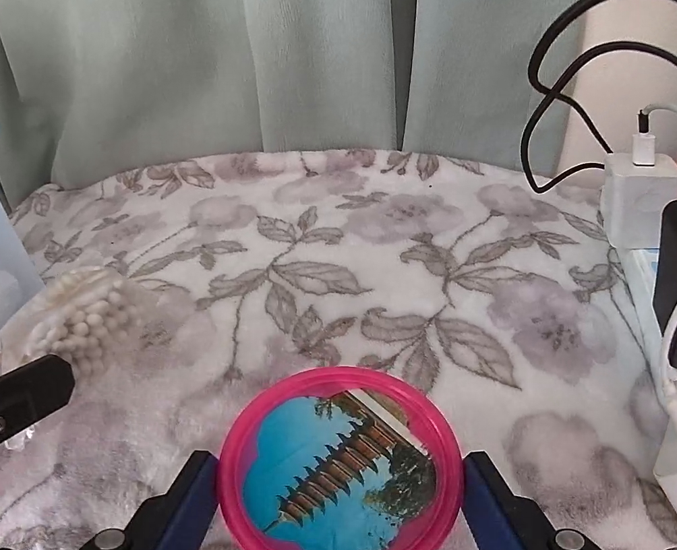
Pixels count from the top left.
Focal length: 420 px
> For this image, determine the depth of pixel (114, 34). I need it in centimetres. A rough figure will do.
26 cm
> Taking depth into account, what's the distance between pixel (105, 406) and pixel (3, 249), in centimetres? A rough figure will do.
13 cm
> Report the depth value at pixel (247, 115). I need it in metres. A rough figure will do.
0.32 m
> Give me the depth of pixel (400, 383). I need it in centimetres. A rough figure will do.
13 cm
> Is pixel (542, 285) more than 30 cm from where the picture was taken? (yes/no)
No
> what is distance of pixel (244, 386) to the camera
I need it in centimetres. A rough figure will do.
18 cm
